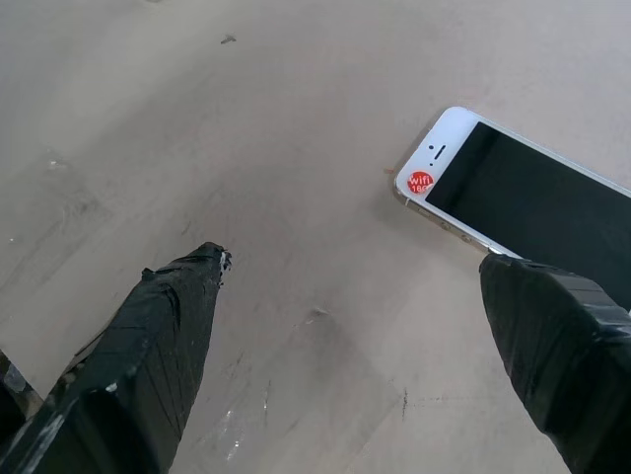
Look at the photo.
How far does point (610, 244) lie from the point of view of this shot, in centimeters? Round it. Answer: Along the camera's viewing axis, point (610, 244) is 15 cm out.
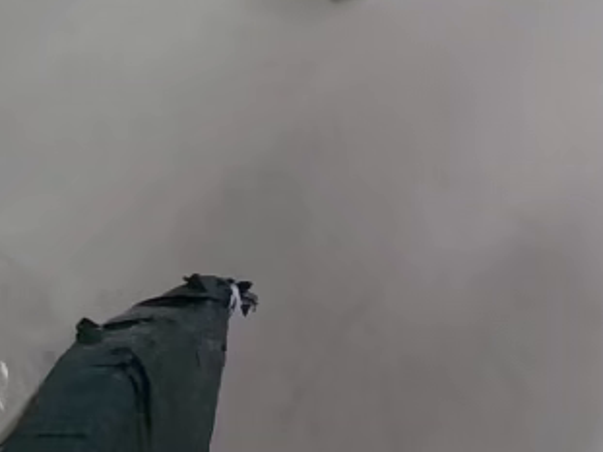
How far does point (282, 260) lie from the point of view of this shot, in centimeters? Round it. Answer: Along the camera's viewing axis, point (282, 260) is 15 cm out.
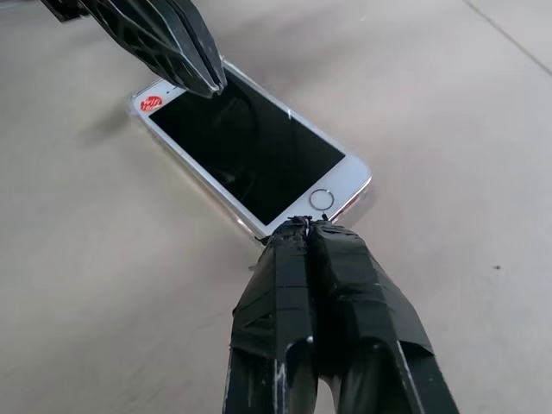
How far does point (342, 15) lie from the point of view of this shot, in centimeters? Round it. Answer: Along the camera's viewing axis, point (342, 15) is 21 cm out.
